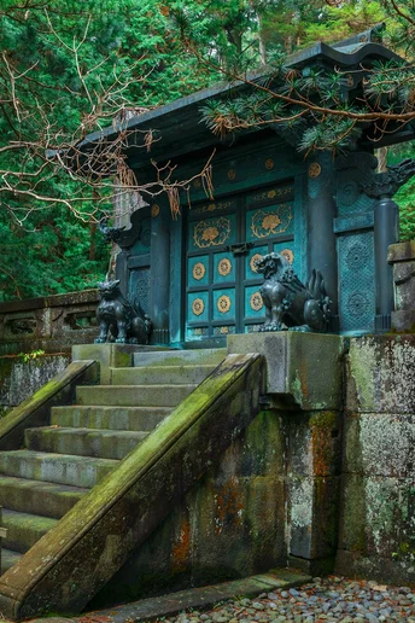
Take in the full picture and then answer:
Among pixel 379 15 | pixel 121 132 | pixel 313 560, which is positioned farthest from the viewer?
pixel 379 15

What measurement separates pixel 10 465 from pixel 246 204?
4.17 metres

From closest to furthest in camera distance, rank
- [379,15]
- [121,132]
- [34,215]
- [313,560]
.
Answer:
[313,560], [121,132], [34,215], [379,15]

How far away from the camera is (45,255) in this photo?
11.9 meters

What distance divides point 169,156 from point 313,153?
6.95 feet

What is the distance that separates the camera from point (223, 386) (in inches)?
229

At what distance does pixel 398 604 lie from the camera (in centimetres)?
545

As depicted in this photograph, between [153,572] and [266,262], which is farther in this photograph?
[266,262]

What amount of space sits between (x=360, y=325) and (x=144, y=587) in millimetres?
3585

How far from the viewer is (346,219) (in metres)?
7.53

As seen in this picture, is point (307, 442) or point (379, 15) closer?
point (307, 442)

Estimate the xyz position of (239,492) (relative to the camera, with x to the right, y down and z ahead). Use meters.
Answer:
(0.27, 1.52, 5.87)

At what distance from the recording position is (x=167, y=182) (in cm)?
865

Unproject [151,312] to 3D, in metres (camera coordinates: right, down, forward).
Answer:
(-0.74, 0.01, 9.27)

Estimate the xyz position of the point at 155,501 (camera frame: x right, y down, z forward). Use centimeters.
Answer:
(-38, 139, 511)

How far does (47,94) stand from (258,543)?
6696 mm

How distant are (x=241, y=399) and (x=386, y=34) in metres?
3.88

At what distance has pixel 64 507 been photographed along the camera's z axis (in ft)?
18.3

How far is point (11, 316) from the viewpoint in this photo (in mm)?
10203

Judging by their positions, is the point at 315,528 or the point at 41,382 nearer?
the point at 315,528

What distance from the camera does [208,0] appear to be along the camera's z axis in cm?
726

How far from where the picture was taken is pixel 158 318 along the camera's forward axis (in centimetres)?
919

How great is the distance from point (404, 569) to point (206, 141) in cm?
525
